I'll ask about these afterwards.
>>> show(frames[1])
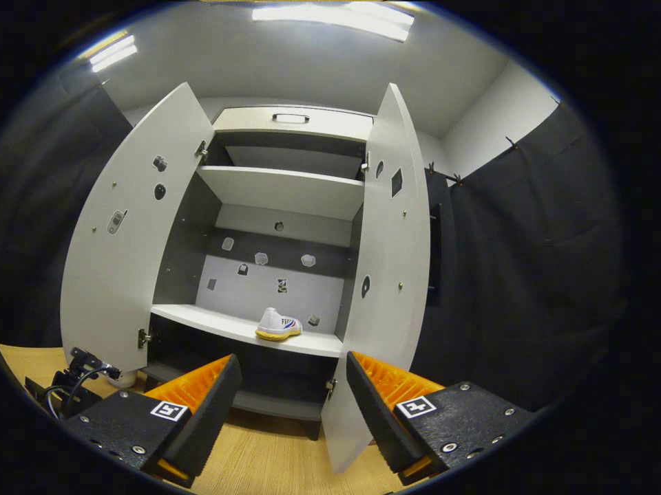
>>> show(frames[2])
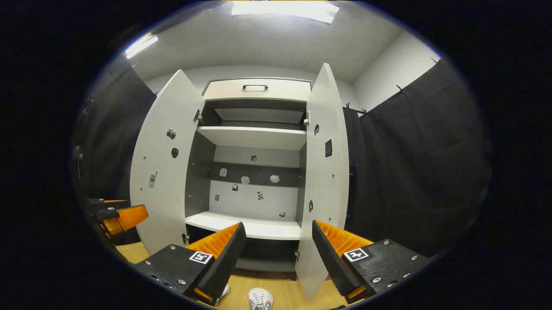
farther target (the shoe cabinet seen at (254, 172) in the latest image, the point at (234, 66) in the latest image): point at (234, 66) in the latest image
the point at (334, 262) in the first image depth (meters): 0.77
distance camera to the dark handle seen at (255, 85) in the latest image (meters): 0.57
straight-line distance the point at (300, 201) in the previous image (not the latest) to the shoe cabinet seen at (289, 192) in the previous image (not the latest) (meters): 0.07
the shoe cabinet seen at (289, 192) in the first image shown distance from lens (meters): 0.65
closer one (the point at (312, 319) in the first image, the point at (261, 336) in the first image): point at (261, 336) in the first image
